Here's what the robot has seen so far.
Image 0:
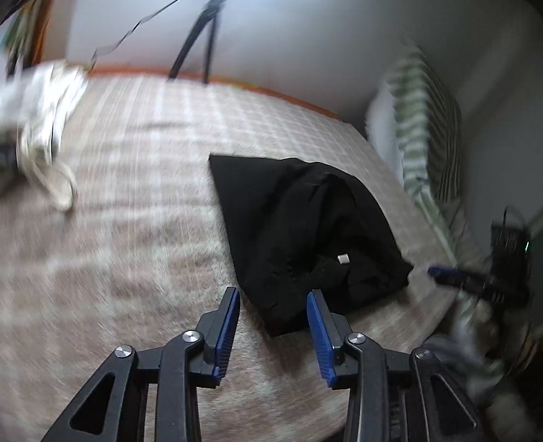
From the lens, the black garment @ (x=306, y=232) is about 22 centimeters away.
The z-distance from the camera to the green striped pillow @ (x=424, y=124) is 50 centimeters.
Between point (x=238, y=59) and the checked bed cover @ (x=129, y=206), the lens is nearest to the checked bed cover @ (x=129, y=206).
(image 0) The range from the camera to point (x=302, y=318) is 17 centimeters.
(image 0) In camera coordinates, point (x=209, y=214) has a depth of 22 centimeters.
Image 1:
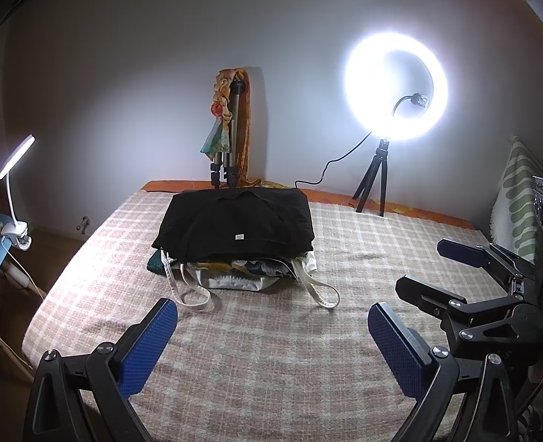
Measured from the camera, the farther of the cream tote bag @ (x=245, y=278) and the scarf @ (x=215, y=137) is the scarf.
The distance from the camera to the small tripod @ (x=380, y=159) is 51 centimeters.
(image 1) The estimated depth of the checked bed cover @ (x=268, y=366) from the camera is 24 centimeters.
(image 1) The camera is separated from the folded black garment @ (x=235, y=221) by 37 centimeters.
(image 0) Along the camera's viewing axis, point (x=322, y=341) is 8 centimeters out.
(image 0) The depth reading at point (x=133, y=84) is 32 centimeters.
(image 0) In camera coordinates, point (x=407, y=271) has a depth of 27 centimeters.
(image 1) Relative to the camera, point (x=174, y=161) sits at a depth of 64 centimeters.
